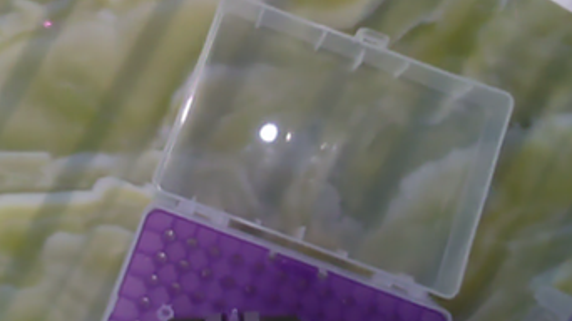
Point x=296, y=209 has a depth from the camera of 0.328 metres.
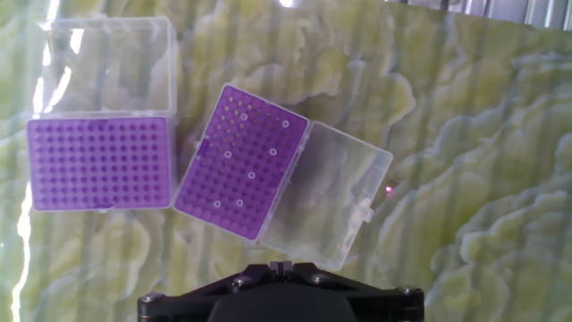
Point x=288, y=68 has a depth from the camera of 0.392 metres.
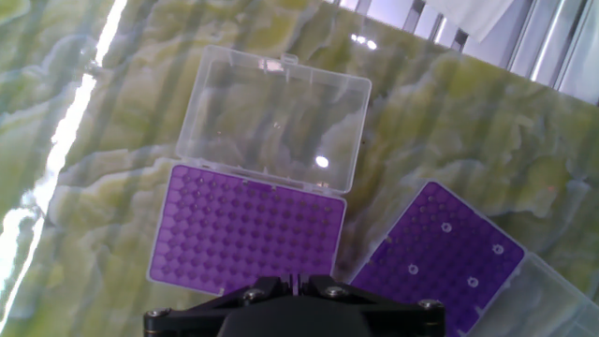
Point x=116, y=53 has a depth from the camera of 0.331 metres.
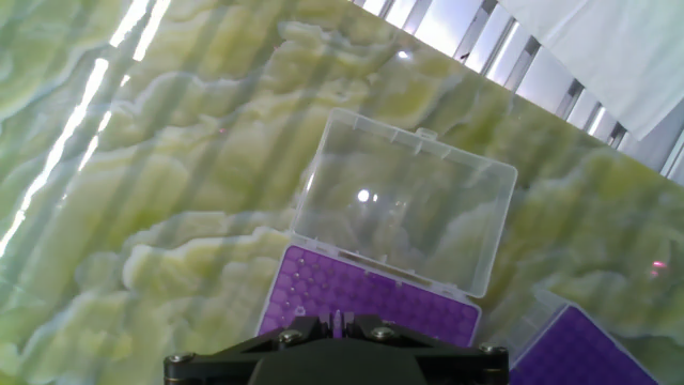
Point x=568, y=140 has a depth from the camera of 0.329 metres.
